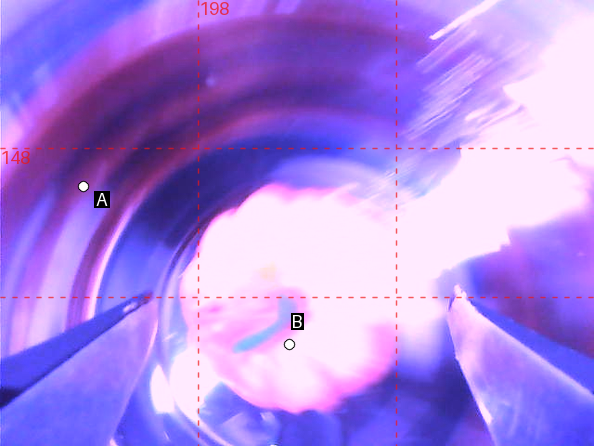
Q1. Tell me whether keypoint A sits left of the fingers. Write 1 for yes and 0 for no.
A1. 1

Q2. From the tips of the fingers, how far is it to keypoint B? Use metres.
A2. 0.014 metres from the fingertips.

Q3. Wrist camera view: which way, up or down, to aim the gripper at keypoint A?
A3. Looks like up.

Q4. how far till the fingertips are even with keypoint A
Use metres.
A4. 0.054 metres ahead.

